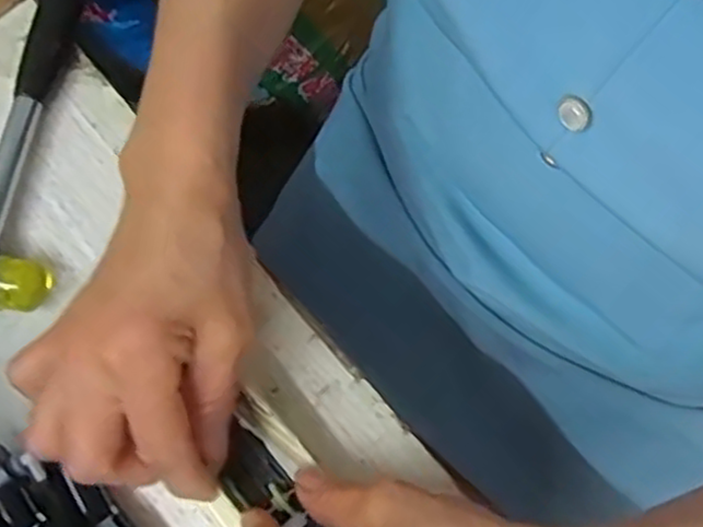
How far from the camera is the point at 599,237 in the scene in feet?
1.15

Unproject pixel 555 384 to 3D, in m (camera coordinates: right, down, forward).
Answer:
(0.124, 0.072, 0.448)

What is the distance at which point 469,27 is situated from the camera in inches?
9.68

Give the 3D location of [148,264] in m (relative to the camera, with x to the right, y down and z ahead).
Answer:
(-0.071, 0.000, 0.269)

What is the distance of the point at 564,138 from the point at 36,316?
25.0cm

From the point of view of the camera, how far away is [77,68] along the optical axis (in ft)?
1.27

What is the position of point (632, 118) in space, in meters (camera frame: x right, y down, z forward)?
(0.091, -0.047, 0.236)

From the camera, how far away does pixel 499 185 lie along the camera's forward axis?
0.37m

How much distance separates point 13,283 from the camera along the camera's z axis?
340 mm

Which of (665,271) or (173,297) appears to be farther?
(665,271)

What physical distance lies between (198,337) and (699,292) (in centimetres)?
21.9

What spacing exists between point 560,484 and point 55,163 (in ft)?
1.07

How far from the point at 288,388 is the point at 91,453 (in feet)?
0.32

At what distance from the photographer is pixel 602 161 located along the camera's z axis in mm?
251

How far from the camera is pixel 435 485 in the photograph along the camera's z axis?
1.084ft

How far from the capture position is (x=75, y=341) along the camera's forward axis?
26.2cm

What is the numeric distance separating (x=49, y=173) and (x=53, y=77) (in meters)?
0.05

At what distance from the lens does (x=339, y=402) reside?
1.118 ft

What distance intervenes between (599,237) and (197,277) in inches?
7.59
